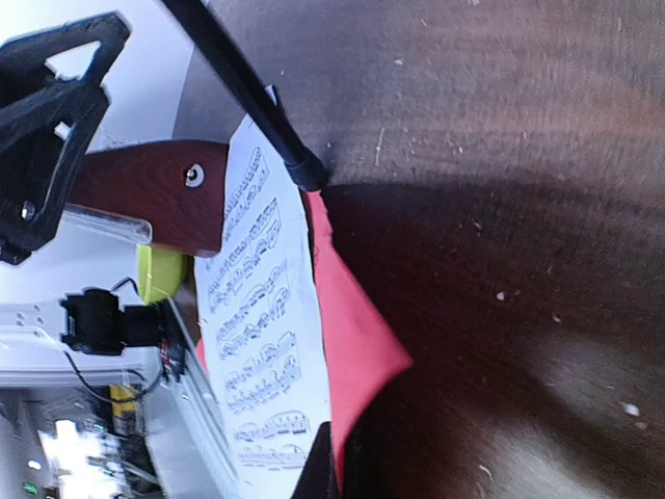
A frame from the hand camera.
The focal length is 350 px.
- Depth of the surface at <288, 239> from the viewer (metres)? Digits only.
= 0.220
- Find the distance between the surface at <313, 188> and the camera. Use metres. Digits only.
= 0.191
- How much more depth does the surface at <479, 29> have than the surface at <643, 287> (metres)? Digits only.
= 0.044
- checking depth order, the surface at <195, 397> or the surface at <348, 27> nearer the camera?
= surface at <348, 27>
